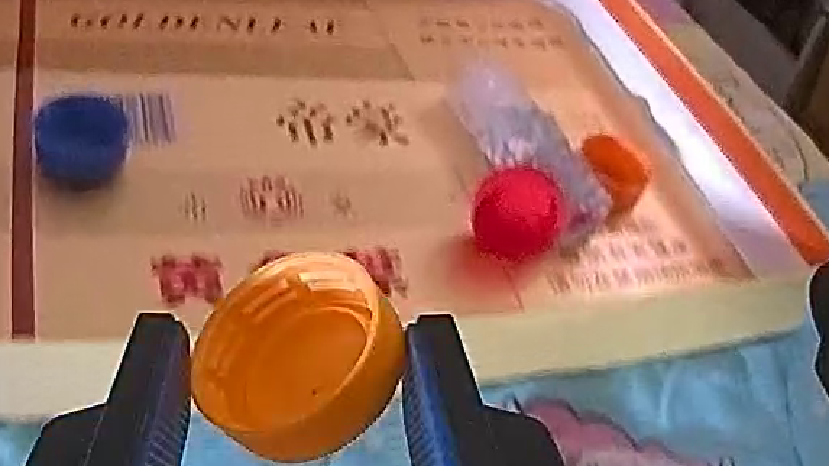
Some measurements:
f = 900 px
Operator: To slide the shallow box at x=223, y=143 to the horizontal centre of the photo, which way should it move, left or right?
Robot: right
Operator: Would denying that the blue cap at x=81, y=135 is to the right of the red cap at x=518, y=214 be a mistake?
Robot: no
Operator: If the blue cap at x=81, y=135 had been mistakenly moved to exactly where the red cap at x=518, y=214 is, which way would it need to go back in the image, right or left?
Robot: left
